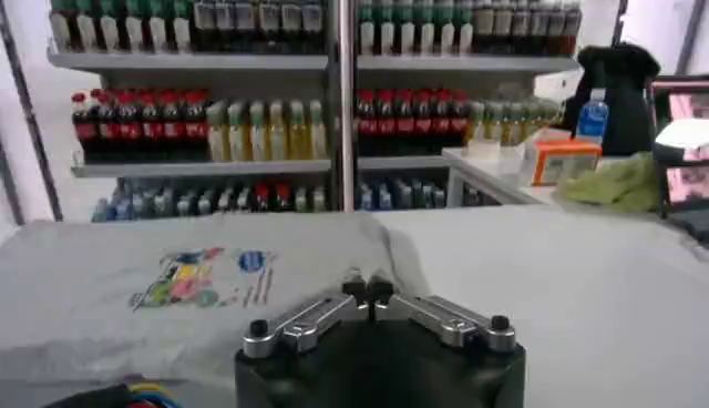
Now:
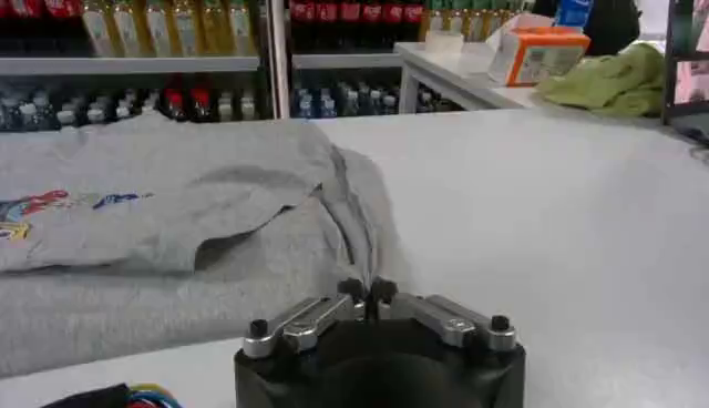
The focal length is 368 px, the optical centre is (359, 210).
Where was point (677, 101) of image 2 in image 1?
[673, 200]
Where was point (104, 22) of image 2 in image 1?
[221, 138]
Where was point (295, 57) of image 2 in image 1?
[360, 160]
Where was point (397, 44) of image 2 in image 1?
[444, 150]
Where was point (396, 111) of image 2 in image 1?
[444, 202]
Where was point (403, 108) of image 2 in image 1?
[451, 200]
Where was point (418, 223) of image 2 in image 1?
[444, 281]
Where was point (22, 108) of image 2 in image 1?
[156, 199]
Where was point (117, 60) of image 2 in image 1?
[225, 164]
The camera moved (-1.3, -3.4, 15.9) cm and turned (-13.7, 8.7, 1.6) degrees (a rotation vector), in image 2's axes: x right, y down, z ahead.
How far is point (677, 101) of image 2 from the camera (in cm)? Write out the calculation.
In image 1: (673, 200)
Lens distortion: small
With the camera's turn undone = (673, 200) rotated by (13.7, -8.7, -1.6) degrees = (594, 108)
Parallax in x = 594 - 677 = -83 px
Pixels from centre = 594 - 359 = 235 px
Depth = (focal length * move right - pixels from centre * move ahead) / parallax = (368 * (-1.3) - 235 * 15.9) / (-83) = (-478.4 - 3736.5) / (-83) = -4214.9 / (-83) = 50.8 cm
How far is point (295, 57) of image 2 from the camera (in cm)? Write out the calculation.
In image 1: (360, 160)
Lens distortion: small
With the camera's turn undone = (360, 160) rotated by (13.7, -8.7, -1.6) degrees = (299, 65)
Parallax in y = 65 - 57 = 8 px, too small to triangulate
Estimated depth ≈ 109.7 cm
